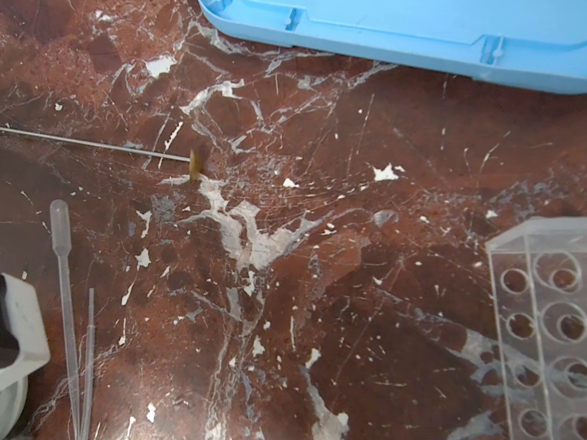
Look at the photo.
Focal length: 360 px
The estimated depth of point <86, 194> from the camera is 21.4 cm.
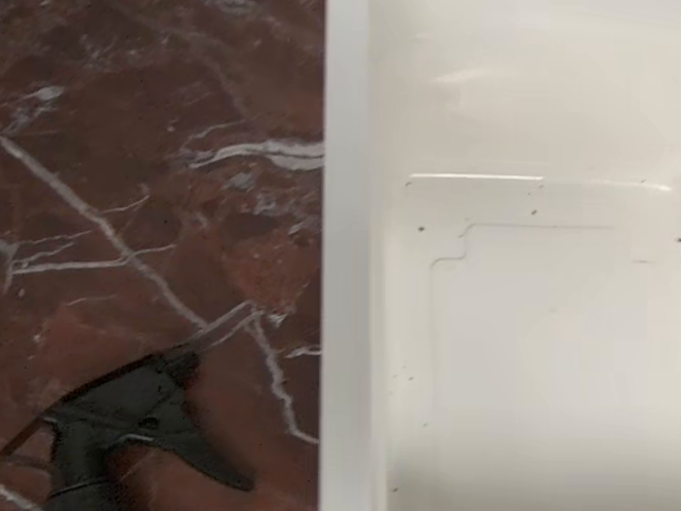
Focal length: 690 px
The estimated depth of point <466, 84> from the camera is 34.7 cm.
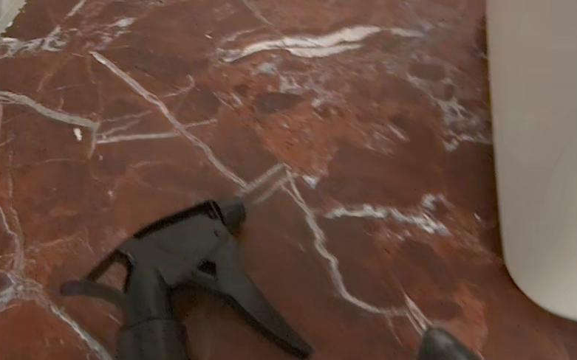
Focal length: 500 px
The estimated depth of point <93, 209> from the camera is 26.3 cm.
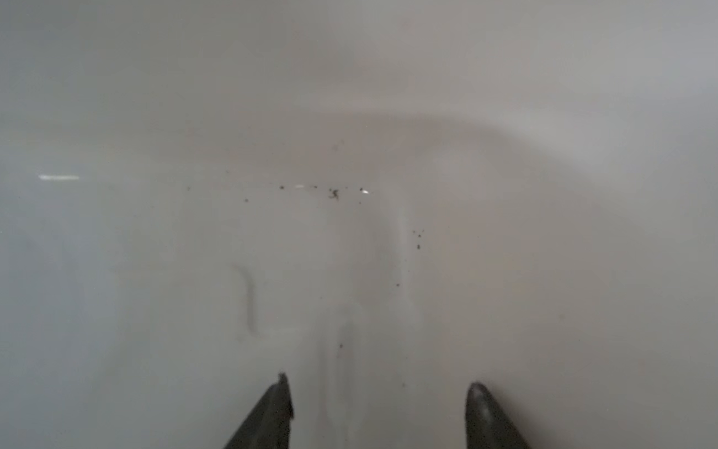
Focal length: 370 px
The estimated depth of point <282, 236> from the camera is 10.6 cm.
